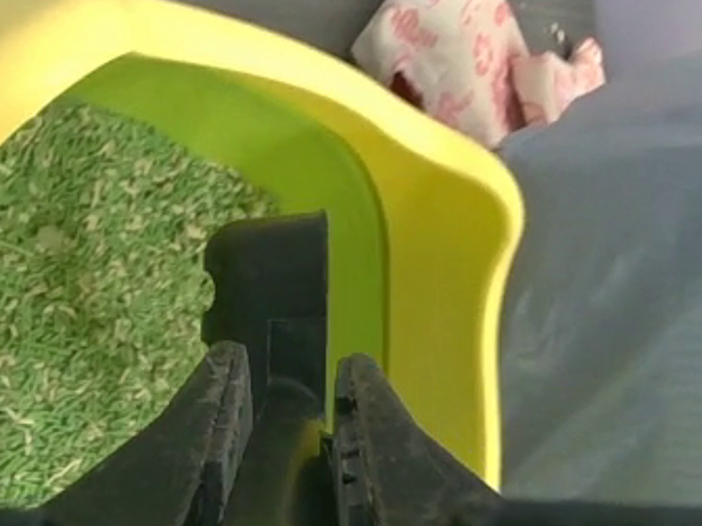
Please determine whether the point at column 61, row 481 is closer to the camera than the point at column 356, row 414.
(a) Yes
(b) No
(b) No
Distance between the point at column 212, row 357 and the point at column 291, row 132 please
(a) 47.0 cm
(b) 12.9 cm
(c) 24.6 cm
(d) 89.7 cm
(c) 24.6 cm
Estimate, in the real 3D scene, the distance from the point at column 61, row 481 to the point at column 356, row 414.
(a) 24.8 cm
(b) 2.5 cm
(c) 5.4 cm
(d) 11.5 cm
(a) 24.8 cm
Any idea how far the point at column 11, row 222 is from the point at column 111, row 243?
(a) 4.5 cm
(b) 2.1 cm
(a) 4.5 cm
